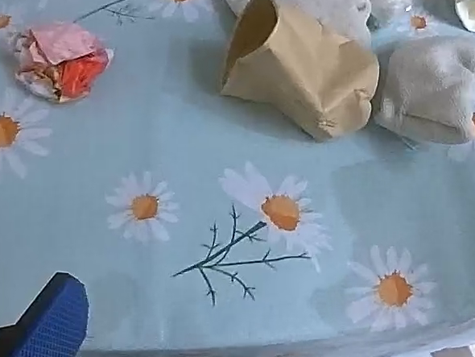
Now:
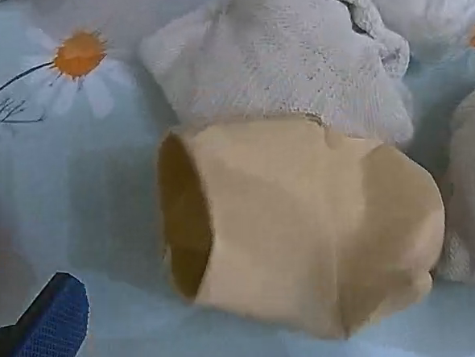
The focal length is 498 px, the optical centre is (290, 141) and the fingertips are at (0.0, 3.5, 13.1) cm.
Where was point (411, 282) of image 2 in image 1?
[359, 101]
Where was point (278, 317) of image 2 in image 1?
[284, 107]
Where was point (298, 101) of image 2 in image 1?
[310, 13]
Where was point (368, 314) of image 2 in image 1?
[333, 123]
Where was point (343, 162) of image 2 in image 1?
[329, 43]
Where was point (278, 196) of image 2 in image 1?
[296, 37]
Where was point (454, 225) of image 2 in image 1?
[386, 88]
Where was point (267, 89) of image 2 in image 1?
[294, 6]
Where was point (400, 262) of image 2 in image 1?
[354, 85]
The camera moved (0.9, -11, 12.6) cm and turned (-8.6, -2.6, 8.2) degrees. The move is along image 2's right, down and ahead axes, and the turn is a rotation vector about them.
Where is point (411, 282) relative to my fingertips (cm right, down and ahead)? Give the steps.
Same point in image 1: (359, 101)
Lens distortion: small
Corrected for the turn = (359, 101) rotated by (8.6, 2.6, -8.2) degrees = (372, 12)
Shift in y = 12 - 282 = -270 px
Pixels from centre = 12 - 141 = -129 px
Depth = (focal length × move down - pixels from centre × move ahead) / shift = (498 × (-11) - (-129) × 12.6) / (-270) = (-5478 - (-1625.4)) / (-270) = -3852.6 / (-270) = 14.3 cm
Right of the camera ≈ 3.7 cm
Down from the camera ≈ 4.3 cm
Offset = (right, down, depth) - fingertips = (3.7, 4.3, 14.3) - (0.0, 3.5, 13.1) = (3.7, 0.8, 1.2) cm
Between the fingers? maybe
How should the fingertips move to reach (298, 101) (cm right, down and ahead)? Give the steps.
Same point in image 1: (310, 13)
Lens distortion: small
Corrected for the turn = (310, 13) rotated by (8.6, 2.6, -8.2) degrees = (309, -74)
Shift in y = -74 - 101 = -175 px
Pixels from centre = -74 - 141 = -215 px
Depth = (focal length × move down - pixels from centre × move ahead) / shift = (498 × (-11) - (-215) × 12.6) / (-175) = (-5478 - (-2709)) / (-175) = -2769 / (-175) = 15.8 cm
Right of the camera = (x - centre x) × depth / focal length = (298 - 290) × 15.8 / 498 = 0.3 cm
Down from the camera = (y - centre y) × depth / focal length = (101 - 141) × 15.8 / 498 = -1.3 cm
Offset = (right, down, depth) - fingertips = (0.3, -1.3, 15.8) - (0.0, 3.5, 13.1) = (0.3, -4.8, 2.7) cm
Between the fingers? no
